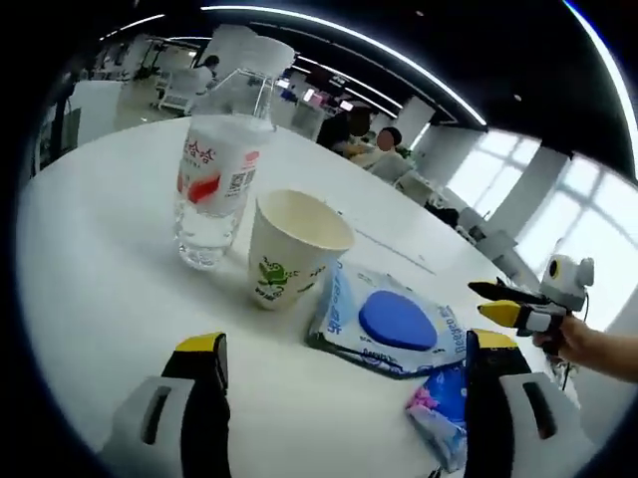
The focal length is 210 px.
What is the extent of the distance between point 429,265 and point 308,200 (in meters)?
0.343

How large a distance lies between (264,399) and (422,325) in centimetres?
19.6

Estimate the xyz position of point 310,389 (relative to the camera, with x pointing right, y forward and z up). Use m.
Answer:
(-0.021, 0.126, -0.104)

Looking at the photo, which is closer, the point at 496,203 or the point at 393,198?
the point at 393,198

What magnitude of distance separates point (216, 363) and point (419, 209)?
2.935ft

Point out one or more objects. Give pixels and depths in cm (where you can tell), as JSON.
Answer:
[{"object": "water bottle", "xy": [214, 189]}, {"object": "wipes pack", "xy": [389, 324], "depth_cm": 20.5}, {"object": "bench", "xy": [91, 269]}, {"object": "smaller blue-and-pink packet", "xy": [444, 408], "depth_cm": 13.3}, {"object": "paper cup", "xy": [289, 249], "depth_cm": 12.2}]

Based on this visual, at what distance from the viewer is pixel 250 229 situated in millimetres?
225

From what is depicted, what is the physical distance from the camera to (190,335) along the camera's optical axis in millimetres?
108

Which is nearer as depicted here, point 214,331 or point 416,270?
point 214,331

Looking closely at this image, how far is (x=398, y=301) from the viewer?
0.796ft

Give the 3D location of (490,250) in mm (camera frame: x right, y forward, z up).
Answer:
(1429, 1628, -43)

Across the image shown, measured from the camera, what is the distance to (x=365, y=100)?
4.769 meters

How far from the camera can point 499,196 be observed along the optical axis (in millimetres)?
2525

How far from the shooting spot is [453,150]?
163.54 inches

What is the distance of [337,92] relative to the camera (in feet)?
8.354

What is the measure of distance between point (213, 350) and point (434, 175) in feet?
17.469

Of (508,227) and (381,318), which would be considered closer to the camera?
(381,318)

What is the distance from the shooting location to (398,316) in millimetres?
222
